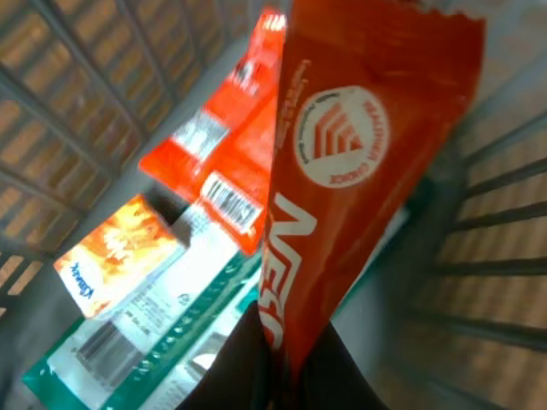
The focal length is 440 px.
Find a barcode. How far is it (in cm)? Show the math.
Location: (110, 355)
Edge pixels: (90, 337), (127, 374)
Span in the image = sqrt((127 - 90)**2 + (374 - 337)**2) = 52 px
Physical span ~ 3.5 cm
Depth = focal length * physical span / span in the image = 440 * 3.5 / 52 = 29.6 cm
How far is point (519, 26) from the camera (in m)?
0.25
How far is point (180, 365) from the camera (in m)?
0.29
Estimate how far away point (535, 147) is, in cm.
27.0
